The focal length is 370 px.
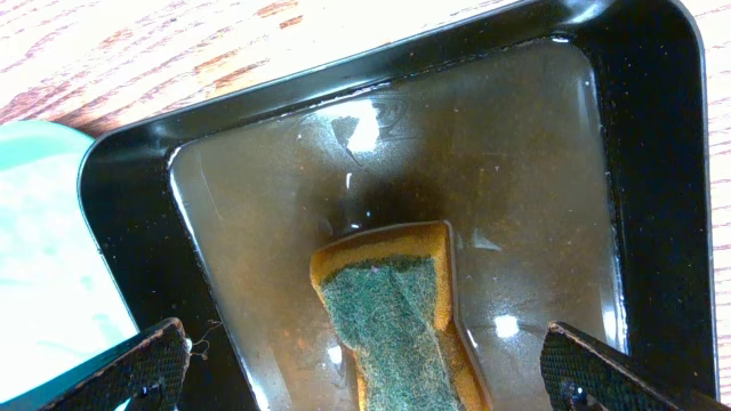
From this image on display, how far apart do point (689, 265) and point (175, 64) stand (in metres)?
0.195

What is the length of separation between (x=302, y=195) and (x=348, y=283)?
44 millimetres

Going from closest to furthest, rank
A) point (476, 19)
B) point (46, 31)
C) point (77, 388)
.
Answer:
point (77, 388) → point (476, 19) → point (46, 31)

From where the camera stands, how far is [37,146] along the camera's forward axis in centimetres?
15.9

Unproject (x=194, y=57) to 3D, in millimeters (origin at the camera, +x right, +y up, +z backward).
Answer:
(-68, 60, -150)

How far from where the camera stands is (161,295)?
0.147 metres

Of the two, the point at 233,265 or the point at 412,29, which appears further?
the point at 233,265

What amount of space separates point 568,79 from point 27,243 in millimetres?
251

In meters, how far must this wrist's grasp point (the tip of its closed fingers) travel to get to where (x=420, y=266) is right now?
0.039

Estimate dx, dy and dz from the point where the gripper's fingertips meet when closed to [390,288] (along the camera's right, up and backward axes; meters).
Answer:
(0.010, 0.006, -0.033)

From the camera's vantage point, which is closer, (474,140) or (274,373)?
(474,140)

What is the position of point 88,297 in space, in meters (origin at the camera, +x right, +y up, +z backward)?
(-0.137, -0.047, -0.184)

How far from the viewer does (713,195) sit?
13.7 centimetres

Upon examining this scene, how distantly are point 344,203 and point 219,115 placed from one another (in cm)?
5.7

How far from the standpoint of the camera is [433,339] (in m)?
0.131

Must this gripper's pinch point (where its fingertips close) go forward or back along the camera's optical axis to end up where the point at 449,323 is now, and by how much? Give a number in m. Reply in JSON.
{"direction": "forward", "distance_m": 0.041}

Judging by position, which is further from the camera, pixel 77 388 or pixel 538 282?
pixel 538 282

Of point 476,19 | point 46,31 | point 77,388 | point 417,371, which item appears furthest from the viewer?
point 46,31

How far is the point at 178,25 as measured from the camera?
0.147 m

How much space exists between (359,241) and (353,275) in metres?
0.020

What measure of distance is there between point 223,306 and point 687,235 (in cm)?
17.5

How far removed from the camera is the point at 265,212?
0.512ft

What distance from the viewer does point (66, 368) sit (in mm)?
198

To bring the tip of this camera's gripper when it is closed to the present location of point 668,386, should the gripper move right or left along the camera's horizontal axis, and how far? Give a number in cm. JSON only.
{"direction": "right", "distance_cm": 5.2}

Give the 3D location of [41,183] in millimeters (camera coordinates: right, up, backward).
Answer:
(-150, 10, -172)

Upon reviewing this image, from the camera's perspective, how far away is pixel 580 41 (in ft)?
0.402

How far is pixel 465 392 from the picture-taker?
13.6cm
